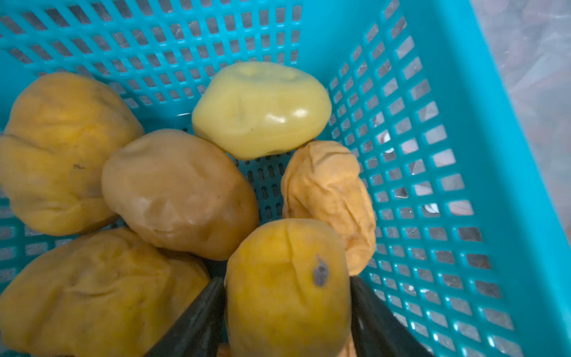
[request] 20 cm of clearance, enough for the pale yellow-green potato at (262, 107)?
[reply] Yes.
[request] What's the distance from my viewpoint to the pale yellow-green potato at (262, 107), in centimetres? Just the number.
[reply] 11.5
